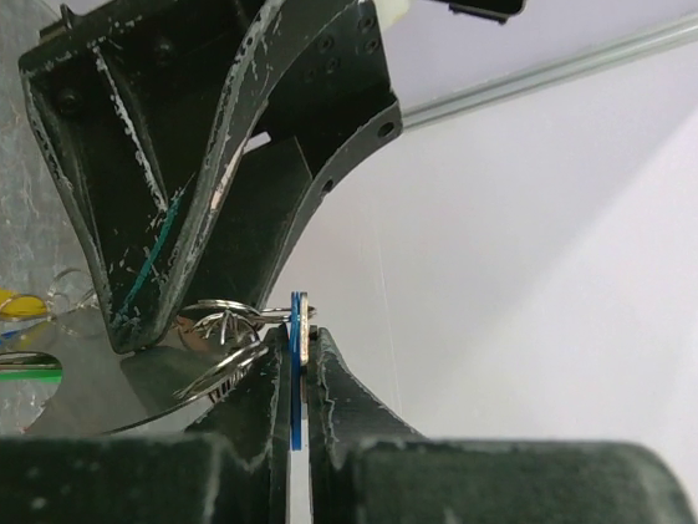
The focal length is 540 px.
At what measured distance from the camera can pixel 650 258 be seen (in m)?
0.771

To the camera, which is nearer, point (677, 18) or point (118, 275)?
point (118, 275)

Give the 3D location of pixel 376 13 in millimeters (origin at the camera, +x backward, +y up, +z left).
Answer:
(-174, 79, -8)

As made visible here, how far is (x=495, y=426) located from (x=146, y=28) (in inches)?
28.54

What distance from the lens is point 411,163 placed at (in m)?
0.952

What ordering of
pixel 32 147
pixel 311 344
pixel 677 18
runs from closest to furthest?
pixel 311 344, pixel 32 147, pixel 677 18

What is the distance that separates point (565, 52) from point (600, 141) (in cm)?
15.9

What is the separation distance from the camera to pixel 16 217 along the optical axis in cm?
50.4

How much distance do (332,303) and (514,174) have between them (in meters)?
0.357

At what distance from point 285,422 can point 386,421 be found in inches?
0.62

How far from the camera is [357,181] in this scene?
97.5 centimetres

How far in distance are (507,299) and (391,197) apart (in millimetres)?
264

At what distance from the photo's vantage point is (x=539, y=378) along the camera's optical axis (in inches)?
29.92

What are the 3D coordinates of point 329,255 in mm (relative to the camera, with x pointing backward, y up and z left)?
(-940, 10, 37)

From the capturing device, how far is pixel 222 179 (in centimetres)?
13.9

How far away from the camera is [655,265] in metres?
0.765

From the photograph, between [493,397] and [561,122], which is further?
[561,122]

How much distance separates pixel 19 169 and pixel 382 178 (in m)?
0.591

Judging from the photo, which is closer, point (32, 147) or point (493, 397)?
point (32, 147)

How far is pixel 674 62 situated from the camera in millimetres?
862

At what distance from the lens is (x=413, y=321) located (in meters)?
0.849

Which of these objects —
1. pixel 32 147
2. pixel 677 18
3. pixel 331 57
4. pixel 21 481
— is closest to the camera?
pixel 21 481

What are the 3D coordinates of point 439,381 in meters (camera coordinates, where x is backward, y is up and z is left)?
(-0.802, -0.177, -0.132)
